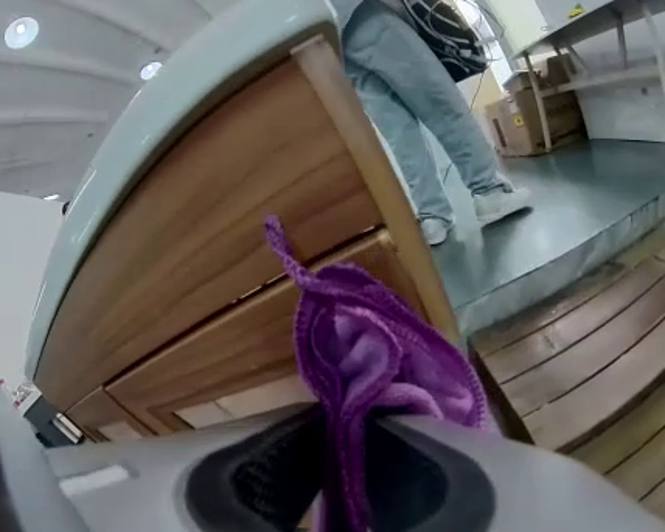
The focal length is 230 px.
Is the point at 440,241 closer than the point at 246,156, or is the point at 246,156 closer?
the point at 246,156

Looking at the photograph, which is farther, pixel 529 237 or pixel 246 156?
pixel 529 237

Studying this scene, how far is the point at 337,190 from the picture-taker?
0.365 ft

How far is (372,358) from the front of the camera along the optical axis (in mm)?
98

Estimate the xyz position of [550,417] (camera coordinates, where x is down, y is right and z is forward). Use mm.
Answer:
(291, 430, 297)

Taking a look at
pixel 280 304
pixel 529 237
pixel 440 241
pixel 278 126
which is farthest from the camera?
pixel 440 241

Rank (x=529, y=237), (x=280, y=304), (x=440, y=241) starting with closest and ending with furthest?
1. (x=280, y=304)
2. (x=529, y=237)
3. (x=440, y=241)

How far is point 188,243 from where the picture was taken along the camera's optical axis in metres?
0.12

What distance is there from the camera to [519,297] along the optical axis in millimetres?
557

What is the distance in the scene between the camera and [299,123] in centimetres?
9.6

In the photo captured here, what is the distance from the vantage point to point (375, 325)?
9.9 centimetres

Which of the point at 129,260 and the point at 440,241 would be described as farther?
the point at 440,241

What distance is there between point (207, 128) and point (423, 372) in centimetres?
15.5

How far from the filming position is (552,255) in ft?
1.73

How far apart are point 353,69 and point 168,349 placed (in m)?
1.08

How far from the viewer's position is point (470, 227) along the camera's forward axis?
95.0cm

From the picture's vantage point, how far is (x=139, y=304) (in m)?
0.14

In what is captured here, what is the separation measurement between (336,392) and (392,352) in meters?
0.03

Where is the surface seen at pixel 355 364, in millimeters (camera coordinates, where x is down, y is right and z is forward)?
(45, 10, 100)

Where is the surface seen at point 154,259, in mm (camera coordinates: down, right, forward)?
(-6, -109, 126)

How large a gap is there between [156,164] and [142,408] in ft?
0.78

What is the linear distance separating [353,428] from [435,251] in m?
0.95

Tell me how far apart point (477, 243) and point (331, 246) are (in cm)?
89.1
